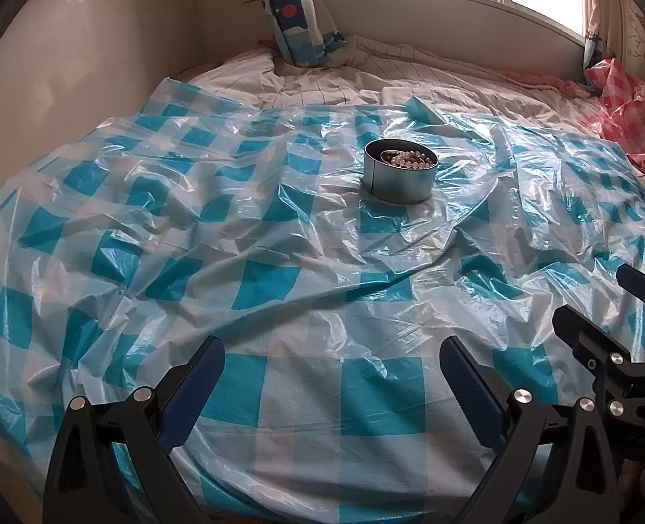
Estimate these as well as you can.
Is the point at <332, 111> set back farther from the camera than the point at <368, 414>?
Yes
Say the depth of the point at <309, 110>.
55.4cm
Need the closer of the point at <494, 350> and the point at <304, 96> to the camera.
The point at <494, 350>
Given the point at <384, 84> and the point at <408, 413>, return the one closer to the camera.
The point at <408, 413>
